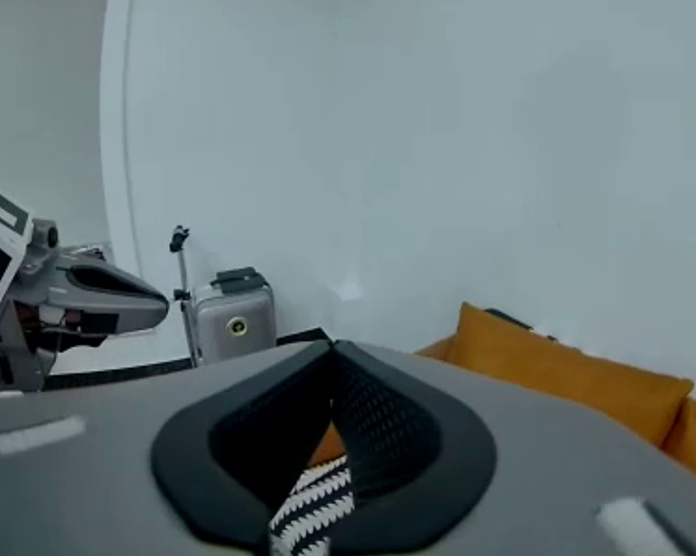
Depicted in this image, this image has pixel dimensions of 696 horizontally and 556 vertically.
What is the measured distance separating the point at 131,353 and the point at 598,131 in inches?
75.06

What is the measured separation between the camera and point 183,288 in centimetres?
110.3

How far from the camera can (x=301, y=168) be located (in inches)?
49.02

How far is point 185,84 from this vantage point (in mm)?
876

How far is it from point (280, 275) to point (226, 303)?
1.328ft

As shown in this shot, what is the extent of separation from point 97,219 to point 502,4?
1.73 metres

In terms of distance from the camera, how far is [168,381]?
2.88 inches

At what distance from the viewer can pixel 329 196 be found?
1363mm

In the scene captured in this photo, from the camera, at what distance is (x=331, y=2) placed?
948mm

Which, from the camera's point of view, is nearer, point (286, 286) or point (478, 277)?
point (478, 277)

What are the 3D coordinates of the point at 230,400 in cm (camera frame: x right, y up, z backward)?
(-3.0, -3.3, -7.1)

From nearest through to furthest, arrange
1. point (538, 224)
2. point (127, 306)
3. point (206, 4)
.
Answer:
point (127, 306) < point (538, 224) < point (206, 4)

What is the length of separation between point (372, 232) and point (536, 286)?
0.68m

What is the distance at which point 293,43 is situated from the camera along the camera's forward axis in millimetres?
977

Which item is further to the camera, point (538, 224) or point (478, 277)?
point (478, 277)

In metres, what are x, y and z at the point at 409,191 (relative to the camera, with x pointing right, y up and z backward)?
(0.223, 0.304, -0.957)

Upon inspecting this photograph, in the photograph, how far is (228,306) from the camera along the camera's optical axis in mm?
1052

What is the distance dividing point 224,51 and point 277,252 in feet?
3.17

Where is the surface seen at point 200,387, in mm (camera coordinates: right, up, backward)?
(-40, -32, -74)

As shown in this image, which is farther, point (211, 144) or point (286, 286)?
point (286, 286)

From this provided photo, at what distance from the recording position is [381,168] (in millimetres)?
1040

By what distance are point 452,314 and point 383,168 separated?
0.59m

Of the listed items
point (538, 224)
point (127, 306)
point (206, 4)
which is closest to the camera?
point (127, 306)
